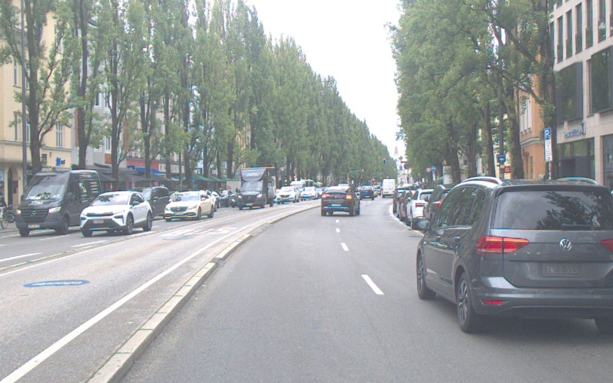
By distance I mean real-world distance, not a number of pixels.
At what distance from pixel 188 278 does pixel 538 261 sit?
21.8 feet

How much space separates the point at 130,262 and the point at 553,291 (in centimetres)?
1065

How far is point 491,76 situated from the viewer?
136ft

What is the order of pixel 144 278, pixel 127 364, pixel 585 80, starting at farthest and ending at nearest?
pixel 585 80 → pixel 144 278 → pixel 127 364

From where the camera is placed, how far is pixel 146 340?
8.05m

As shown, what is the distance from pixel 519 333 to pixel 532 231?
1.20 meters

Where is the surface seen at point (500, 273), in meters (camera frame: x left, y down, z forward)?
(-1.92, 0.77, 8.42)

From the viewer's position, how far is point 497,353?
26.5ft

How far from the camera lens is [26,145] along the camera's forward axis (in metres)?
49.5

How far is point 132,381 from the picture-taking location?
6.70 meters

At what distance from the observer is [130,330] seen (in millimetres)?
8554

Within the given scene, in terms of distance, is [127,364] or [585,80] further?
[585,80]

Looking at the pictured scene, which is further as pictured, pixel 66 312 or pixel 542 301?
pixel 66 312

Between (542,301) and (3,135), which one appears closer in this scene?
(542,301)

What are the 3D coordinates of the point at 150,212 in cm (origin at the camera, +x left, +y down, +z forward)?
(649, 83, 3494)

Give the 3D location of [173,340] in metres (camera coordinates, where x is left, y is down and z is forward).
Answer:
(1.36, 1.44, 8.59)

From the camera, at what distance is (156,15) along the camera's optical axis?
72.0 m

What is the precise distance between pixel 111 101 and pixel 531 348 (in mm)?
74239

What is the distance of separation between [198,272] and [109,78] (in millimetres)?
54353

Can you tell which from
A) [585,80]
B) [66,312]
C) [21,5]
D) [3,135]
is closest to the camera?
[66,312]

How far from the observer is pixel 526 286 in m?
8.31

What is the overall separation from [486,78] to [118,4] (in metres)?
33.4

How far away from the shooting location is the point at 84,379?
21.0 ft
